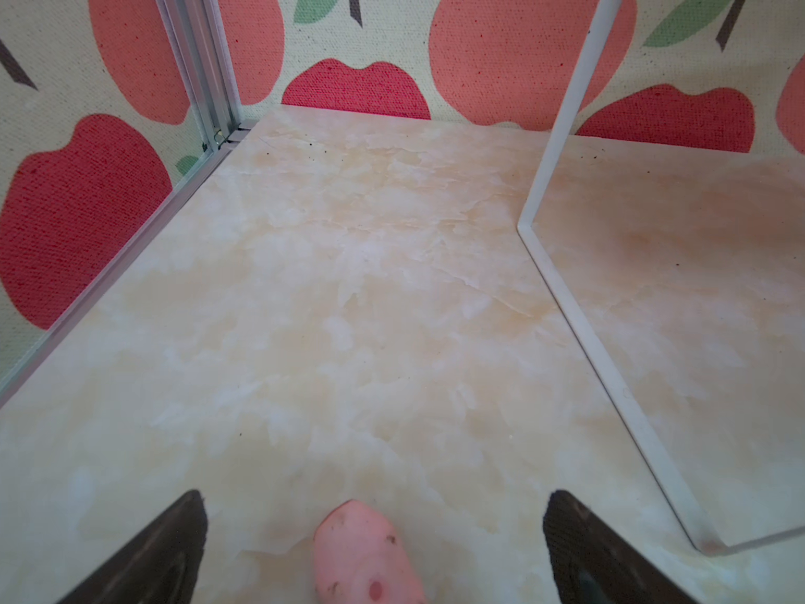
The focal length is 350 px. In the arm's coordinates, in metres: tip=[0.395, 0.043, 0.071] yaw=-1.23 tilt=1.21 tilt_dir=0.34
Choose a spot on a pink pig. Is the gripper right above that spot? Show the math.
Pink pig: pixel (366, 569)
Spot straight below the gripper: (376, 536)
Error right in the image ≈ -0.003 m
Error up in the image ≈ -0.008 m
Image right, in the arm's axes = (cos(yaw), sin(yaw)) = (cos(-1.23), sin(-1.23)) = (0.334, -0.942)
Image up, in the arm's axes = (-sin(yaw), cos(yaw)) = (0.942, 0.334)
Move = error right × image right + error up × image up = -0.003 × (0.334, -0.942) + (-0.008) × (0.942, 0.334) = (-0.009, 0.000) m
Target = tip + move = (0.395, 0.043) + (-0.009, 0.000) = (0.386, 0.043) m
Distance to move = √((-0.009)² + 0.000²) = 0.009 m
Lined up (within 0.02 m)? 0.009 < 0.02, so yes
